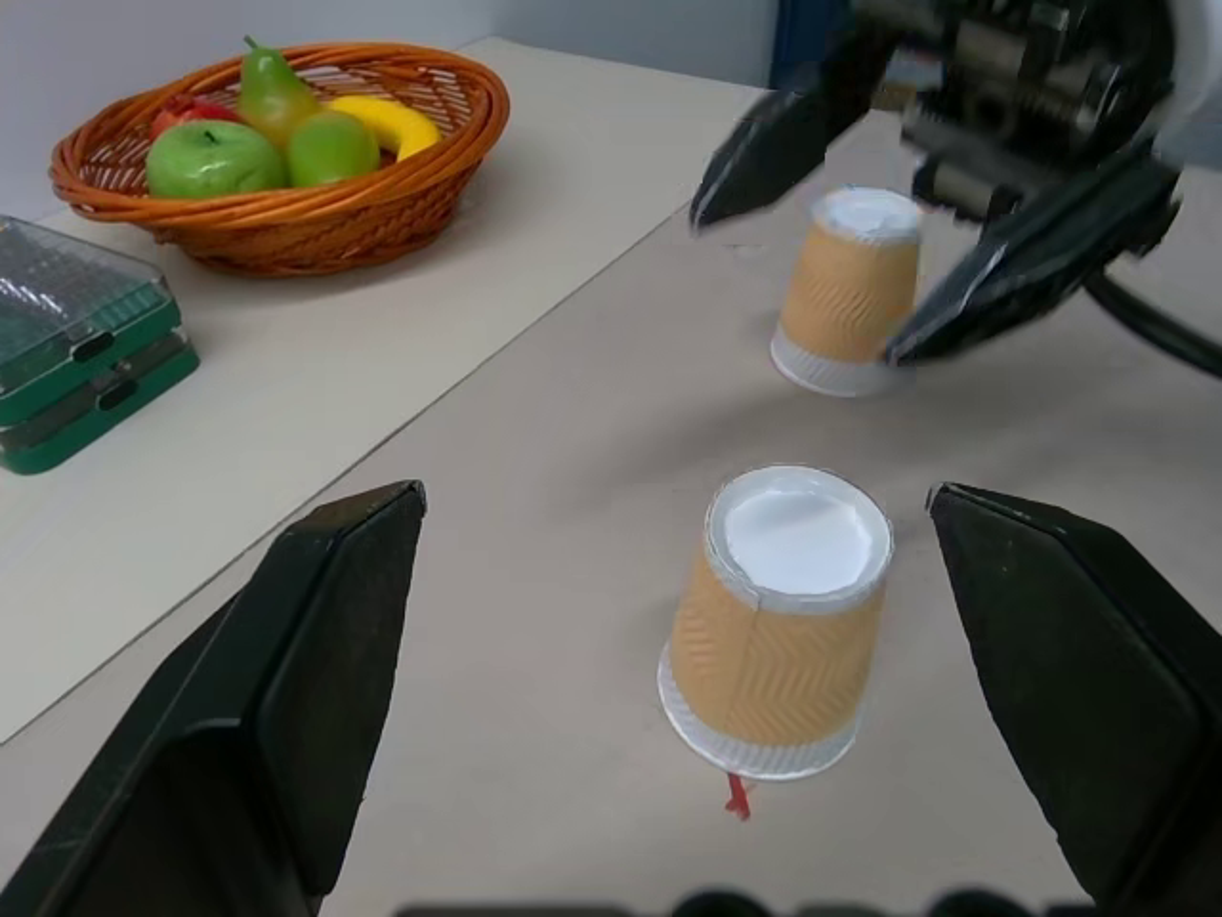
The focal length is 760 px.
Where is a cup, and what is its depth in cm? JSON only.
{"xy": [770, 650], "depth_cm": 20.4}
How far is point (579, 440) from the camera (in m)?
0.355
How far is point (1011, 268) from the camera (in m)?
0.155
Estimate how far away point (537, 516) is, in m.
0.321
